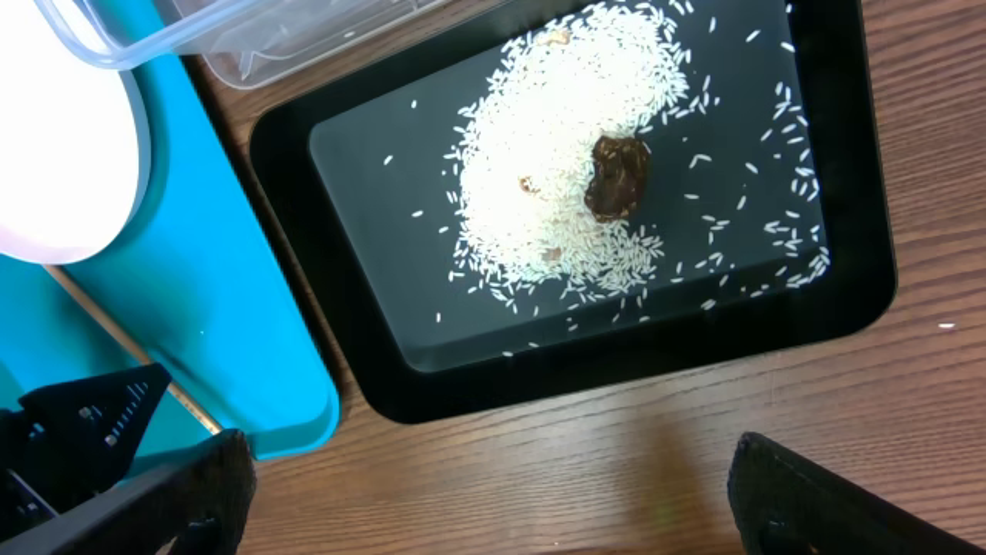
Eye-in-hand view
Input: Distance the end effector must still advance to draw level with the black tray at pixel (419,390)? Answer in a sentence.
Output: In the gripper's forward direction, the gap from the tips to the black tray at pixel (419,390) measures 18.8 centimetres.
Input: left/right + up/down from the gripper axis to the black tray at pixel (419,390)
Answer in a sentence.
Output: To center the black tray at pixel (419,390) on the tool axis, the gripper moves 4.5 centimetres to the left and 12.9 centimetres down.
